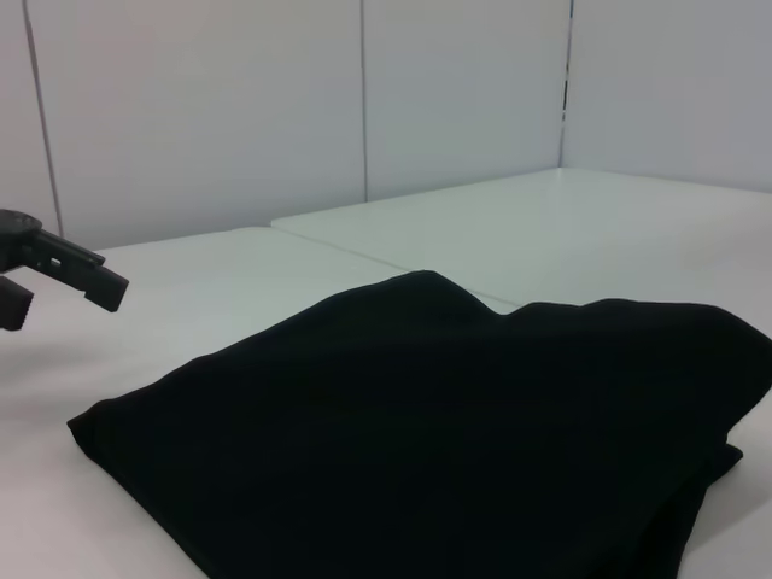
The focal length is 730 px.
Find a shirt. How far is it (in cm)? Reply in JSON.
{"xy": [458, 422], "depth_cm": 37.9}
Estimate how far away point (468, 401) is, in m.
0.402
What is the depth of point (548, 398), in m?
0.401
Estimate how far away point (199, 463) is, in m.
0.354
